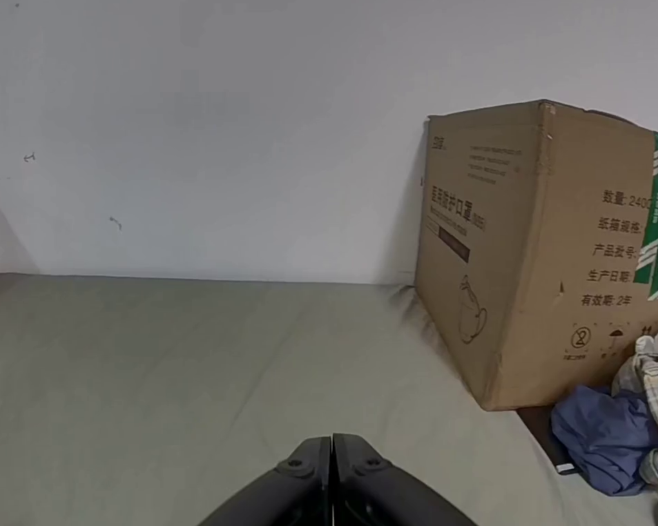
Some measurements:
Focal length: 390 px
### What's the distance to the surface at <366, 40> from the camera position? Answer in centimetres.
Roughly 96.7 centimetres from the viewpoint.

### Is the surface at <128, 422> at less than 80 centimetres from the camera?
Yes

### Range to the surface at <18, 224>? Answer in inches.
About 42.9 inches from the camera.

